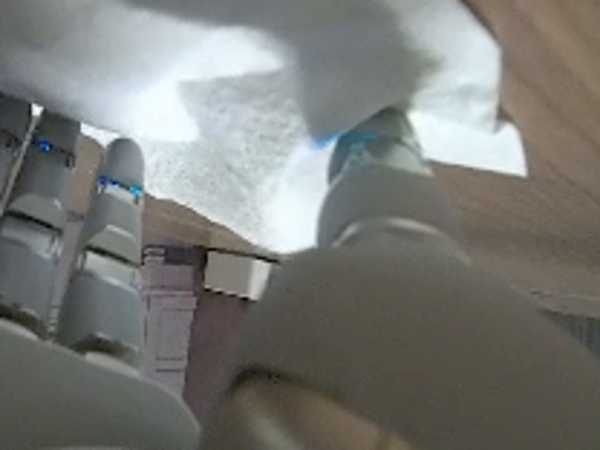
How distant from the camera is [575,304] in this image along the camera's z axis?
67.5 cm

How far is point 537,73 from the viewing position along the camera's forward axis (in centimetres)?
12.7

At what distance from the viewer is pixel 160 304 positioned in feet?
2.473

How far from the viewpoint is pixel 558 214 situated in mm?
258

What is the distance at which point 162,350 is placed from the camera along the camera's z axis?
75.9 cm
